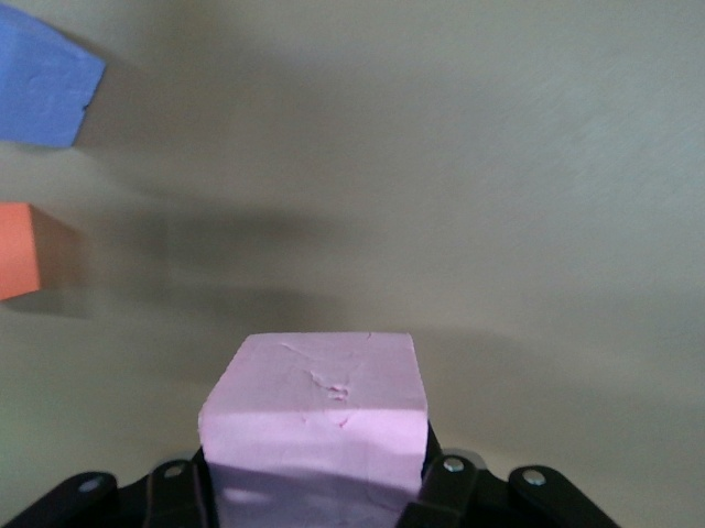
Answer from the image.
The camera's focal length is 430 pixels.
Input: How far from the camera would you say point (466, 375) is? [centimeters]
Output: The depth is 27.1 centimeters.
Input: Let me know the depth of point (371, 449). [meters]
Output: Roughly 0.111 meters.
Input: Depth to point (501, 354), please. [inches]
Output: Around 10.5 inches.
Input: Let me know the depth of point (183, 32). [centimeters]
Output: About 25.5 centimeters from the camera.
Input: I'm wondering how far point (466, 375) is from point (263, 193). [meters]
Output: I'd say 0.173 meters.
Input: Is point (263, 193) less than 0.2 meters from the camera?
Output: No.
